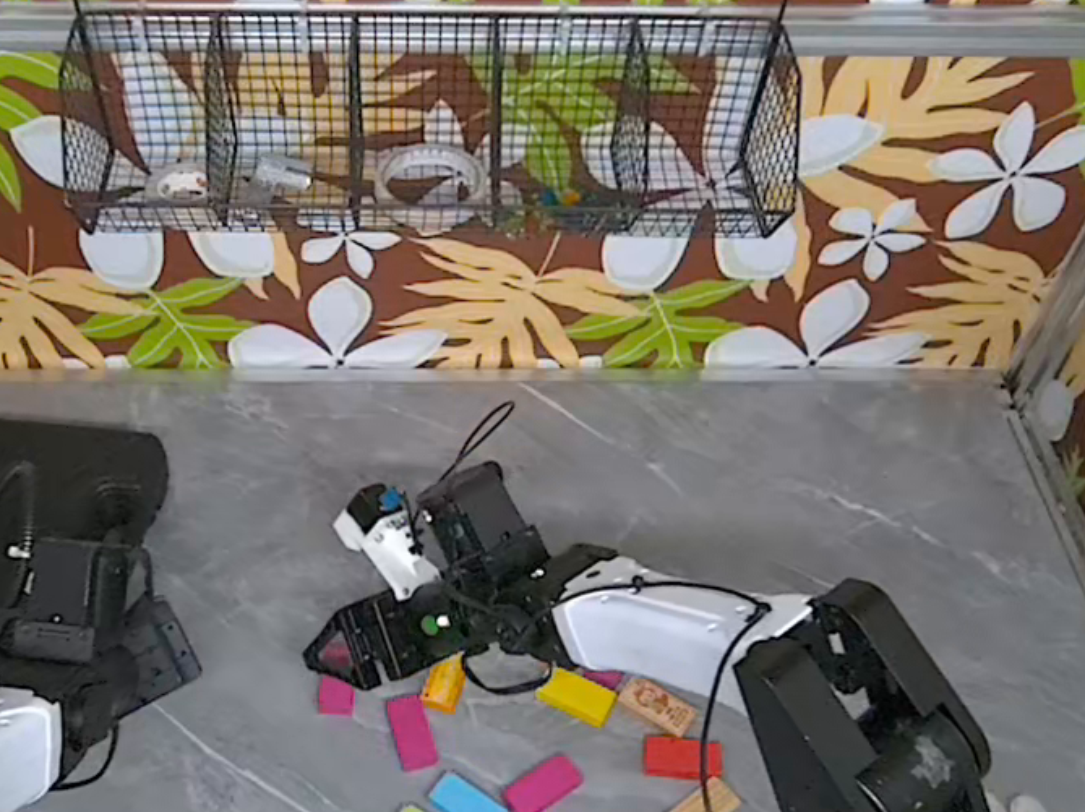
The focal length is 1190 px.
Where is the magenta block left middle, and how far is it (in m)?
(409, 723), 0.982 m
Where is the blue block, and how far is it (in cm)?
(477, 811), 92.2 cm
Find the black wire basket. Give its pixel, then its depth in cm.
(297, 102), 99.0 cm
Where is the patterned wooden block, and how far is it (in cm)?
(641, 699), 97.7 cm
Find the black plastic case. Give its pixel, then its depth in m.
(2, 487), 1.062 m
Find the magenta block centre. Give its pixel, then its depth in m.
(545, 785), 0.949 m
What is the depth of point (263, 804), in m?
0.937
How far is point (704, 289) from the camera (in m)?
1.187
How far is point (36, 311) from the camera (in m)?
1.206
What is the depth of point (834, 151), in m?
1.060
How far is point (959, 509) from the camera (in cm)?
113.1
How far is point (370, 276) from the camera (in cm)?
117.6
